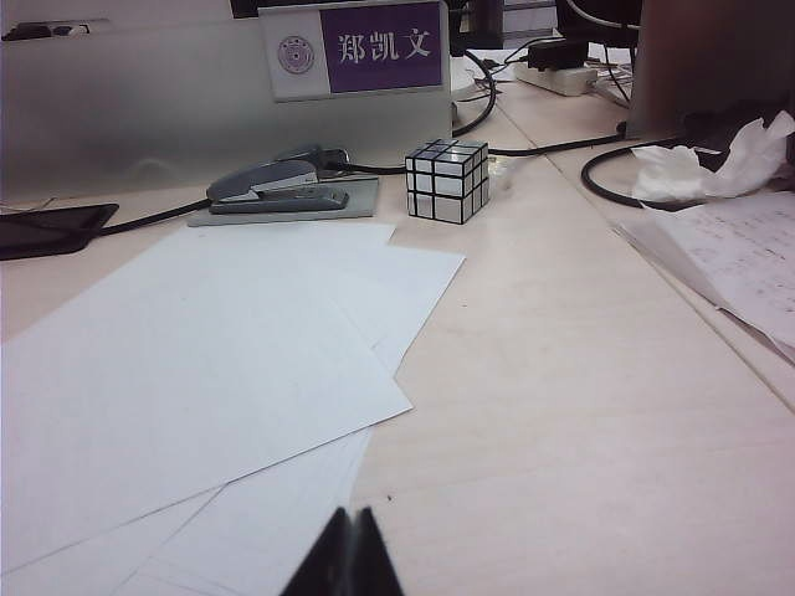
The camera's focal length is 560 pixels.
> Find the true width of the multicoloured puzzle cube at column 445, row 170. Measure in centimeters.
7.4 centimeters
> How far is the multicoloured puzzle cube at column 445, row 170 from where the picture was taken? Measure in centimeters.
48.3 centimeters
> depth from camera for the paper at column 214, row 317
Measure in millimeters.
406 millimeters
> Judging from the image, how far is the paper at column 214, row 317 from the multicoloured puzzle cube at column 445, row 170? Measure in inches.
8.8 inches
